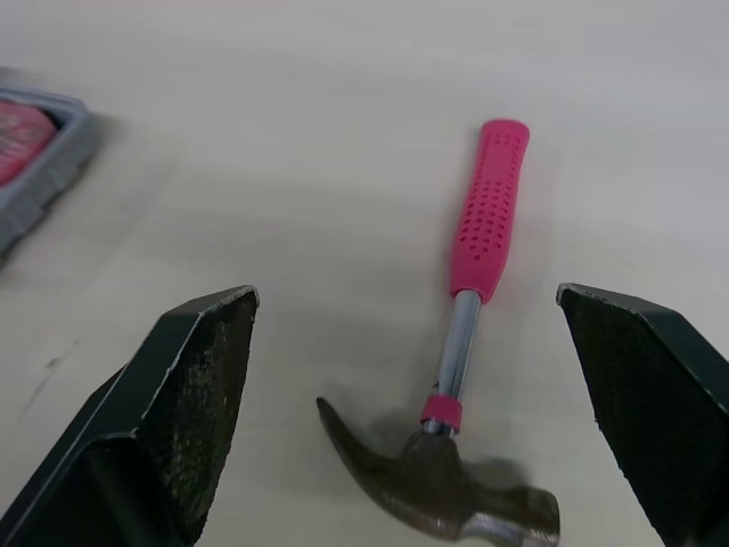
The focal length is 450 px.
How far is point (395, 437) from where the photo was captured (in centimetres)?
13.5

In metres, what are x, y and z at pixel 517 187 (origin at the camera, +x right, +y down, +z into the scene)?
(0.068, -0.037, 0.197)

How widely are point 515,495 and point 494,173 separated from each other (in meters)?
0.13

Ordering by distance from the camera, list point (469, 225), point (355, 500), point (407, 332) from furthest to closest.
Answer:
point (469, 225) > point (407, 332) > point (355, 500)

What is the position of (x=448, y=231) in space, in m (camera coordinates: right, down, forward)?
(0.035, -0.016, 0.185)

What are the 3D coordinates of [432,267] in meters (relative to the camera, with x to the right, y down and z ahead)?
(0.027, -0.002, 0.175)

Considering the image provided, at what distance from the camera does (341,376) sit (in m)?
0.15

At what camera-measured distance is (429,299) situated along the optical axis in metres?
0.17

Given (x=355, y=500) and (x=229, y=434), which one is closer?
(x=229, y=434)

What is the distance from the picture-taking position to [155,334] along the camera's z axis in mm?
68

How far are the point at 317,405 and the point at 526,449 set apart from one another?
2.53 inches

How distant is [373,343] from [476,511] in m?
0.06

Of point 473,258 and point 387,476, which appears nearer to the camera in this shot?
point 387,476

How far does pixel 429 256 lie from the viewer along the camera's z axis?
177 millimetres

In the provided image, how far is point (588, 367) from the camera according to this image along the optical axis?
90 millimetres

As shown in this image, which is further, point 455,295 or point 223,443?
point 455,295

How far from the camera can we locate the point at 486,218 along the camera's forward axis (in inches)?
7.15

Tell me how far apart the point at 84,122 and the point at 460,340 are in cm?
19.0

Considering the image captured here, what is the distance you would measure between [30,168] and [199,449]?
0.570 feet

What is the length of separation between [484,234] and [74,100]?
19.7 cm

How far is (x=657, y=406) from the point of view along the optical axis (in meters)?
0.07

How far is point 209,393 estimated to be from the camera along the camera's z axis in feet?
0.24

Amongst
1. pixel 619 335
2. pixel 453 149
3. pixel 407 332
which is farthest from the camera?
pixel 453 149
